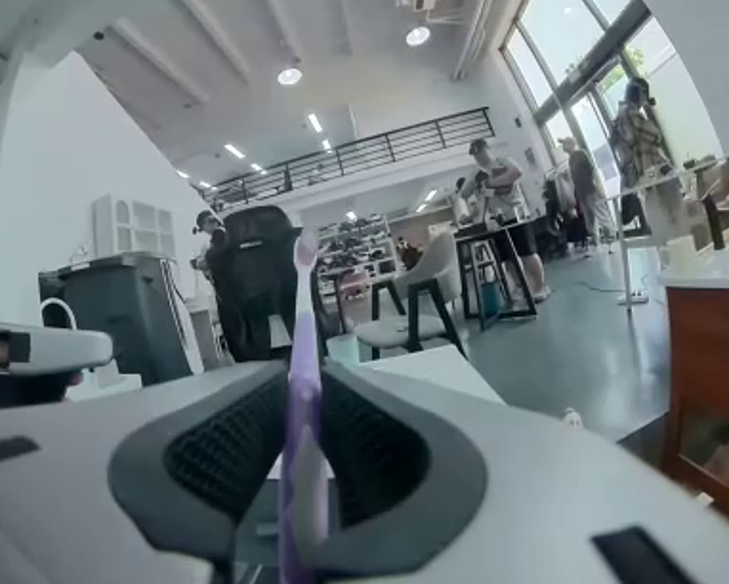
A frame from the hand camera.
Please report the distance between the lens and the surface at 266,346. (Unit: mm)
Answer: 1299
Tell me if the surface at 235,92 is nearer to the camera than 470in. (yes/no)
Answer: yes
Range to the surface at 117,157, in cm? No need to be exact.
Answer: 217
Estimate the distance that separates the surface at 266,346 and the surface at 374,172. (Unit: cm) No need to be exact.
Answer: 507
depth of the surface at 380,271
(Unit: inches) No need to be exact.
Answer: 238
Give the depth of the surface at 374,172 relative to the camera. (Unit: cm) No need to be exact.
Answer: 554
